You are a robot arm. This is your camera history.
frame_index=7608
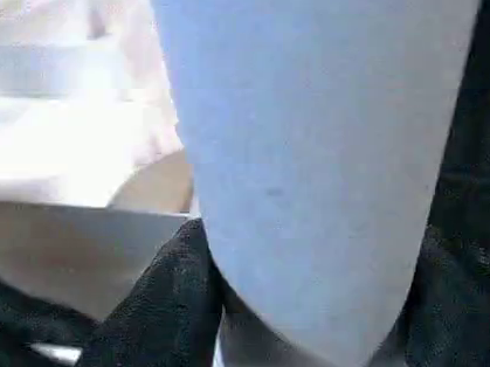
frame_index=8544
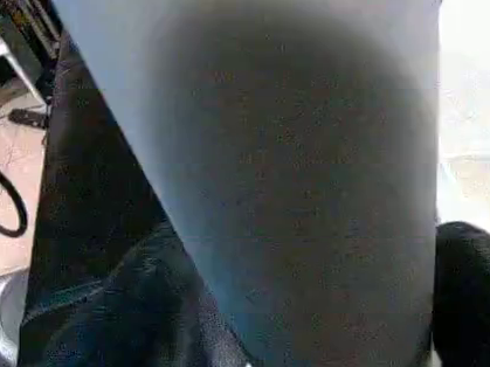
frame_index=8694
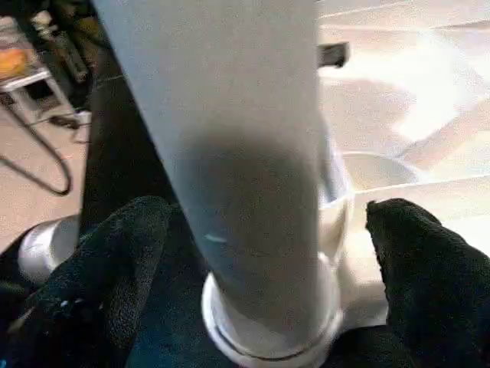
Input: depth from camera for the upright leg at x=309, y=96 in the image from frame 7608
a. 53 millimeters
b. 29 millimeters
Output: a. 53 millimeters
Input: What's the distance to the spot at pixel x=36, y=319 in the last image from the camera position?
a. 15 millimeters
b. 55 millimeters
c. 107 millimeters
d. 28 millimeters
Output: b. 55 millimeters
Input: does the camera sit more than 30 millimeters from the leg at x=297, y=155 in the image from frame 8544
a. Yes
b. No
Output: a. Yes
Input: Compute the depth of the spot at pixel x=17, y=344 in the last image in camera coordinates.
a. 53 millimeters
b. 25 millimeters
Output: a. 53 millimeters
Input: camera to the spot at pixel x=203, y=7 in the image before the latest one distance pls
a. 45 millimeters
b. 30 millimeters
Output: a. 45 millimeters
